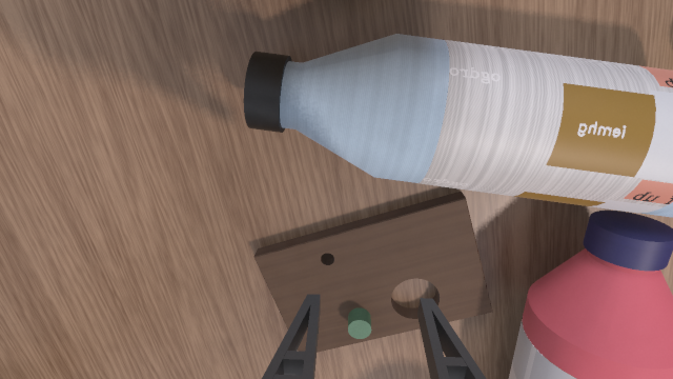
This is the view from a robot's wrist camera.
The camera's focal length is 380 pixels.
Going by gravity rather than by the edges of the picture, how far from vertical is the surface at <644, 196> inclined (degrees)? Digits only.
57

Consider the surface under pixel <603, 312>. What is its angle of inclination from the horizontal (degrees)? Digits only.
49

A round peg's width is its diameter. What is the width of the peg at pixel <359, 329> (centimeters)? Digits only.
1.3

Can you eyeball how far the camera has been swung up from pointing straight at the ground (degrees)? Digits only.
21

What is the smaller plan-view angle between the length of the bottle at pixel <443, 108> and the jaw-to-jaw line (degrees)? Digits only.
6

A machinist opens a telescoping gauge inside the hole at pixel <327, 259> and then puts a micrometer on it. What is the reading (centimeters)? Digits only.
0.7

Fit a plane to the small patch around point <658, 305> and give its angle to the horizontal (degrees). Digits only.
36

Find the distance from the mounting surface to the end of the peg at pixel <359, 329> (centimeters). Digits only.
1.0

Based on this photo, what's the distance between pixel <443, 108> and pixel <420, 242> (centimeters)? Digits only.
8.8

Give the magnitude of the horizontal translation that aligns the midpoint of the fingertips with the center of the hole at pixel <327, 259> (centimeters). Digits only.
3.5

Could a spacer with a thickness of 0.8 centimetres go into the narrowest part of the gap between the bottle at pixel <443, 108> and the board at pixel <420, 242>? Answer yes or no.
Yes.

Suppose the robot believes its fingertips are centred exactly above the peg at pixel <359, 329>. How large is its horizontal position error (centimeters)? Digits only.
6.7

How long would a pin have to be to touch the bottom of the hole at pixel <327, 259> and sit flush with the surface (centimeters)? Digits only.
0.6

